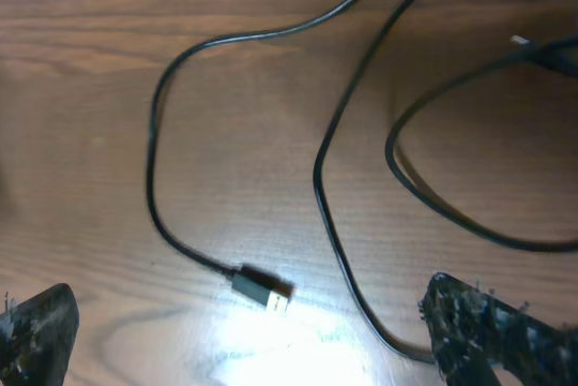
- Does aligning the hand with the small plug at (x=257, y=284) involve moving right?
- Yes.
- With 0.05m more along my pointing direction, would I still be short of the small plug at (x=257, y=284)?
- Yes.
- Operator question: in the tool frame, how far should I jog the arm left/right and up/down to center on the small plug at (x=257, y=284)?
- 0.010m to the right; 0.080m down.
